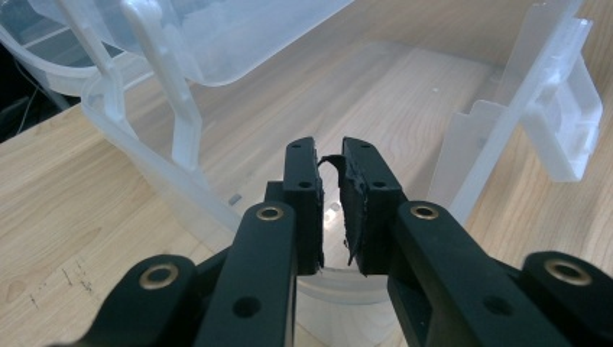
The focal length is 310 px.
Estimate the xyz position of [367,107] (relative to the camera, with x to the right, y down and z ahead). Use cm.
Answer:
(5.7, -6.1, 29.1)

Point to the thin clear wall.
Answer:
(181, 188)

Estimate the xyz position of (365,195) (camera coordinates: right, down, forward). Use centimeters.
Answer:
(1.6, 0.6, 8.5)

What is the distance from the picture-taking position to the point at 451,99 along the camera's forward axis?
0.948 feet

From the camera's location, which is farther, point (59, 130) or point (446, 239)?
point (59, 130)

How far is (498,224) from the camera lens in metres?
0.20

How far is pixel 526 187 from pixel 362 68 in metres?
0.19

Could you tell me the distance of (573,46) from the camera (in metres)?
0.15

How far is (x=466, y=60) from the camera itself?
0.33 meters

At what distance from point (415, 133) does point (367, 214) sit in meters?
0.20

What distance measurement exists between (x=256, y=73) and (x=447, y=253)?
325 mm

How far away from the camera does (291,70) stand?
34.7cm

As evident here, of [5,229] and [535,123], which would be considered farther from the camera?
[5,229]

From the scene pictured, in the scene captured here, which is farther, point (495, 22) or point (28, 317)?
point (495, 22)

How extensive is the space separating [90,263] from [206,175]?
0.320 feet

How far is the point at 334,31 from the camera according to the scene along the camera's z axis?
1.324ft

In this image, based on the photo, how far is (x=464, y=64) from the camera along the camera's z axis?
1.068 feet

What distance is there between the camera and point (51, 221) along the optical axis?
0.24 metres
